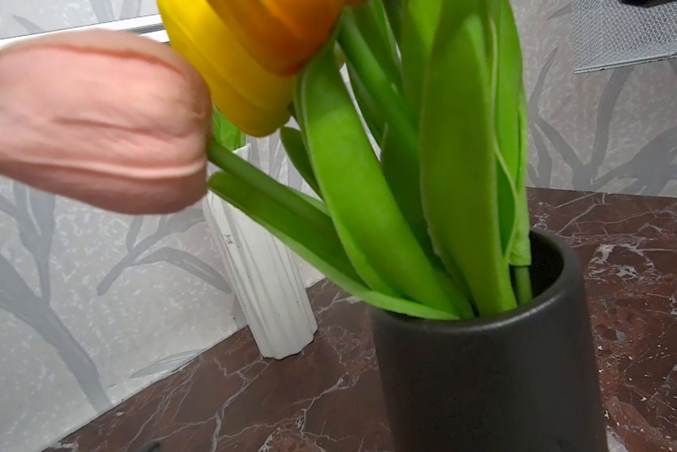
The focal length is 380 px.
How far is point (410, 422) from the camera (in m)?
0.125
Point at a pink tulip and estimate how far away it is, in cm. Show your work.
Position in the image: (90, 119)
Endpoints: (66, 195), (116, 32)
Size in the image = sqrt((116 - 66)**2 + (195 - 32)**2) = 170 px
True size ~ 3.3 cm
Distance from the camera = focal length * true size / size in the image = 380 * 3.3 / 170 = 7.4 cm
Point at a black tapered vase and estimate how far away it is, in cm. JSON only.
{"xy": [489, 386], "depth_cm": 10.7}
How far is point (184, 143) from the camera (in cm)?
8.2
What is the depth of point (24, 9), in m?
0.417
